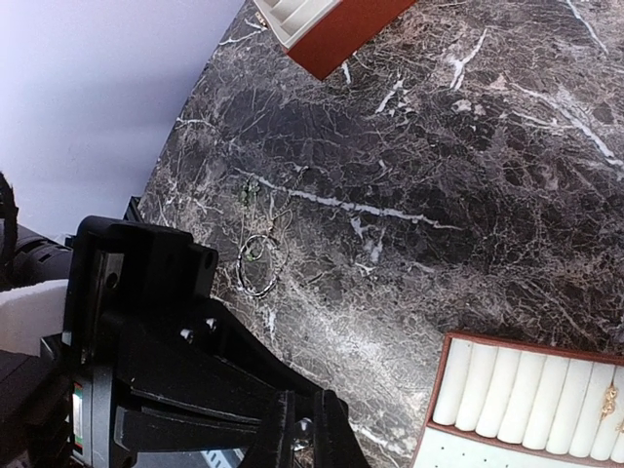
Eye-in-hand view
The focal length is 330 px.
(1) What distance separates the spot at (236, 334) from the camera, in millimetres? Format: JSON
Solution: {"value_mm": 131}
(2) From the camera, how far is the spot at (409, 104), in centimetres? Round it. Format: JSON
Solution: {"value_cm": 26}
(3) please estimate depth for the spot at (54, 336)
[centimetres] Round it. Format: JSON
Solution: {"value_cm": 9}
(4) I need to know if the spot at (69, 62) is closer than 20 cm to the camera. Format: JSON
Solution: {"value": false}
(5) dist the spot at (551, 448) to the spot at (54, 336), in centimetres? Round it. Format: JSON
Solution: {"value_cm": 24}
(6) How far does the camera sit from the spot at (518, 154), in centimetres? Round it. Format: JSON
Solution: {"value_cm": 19}
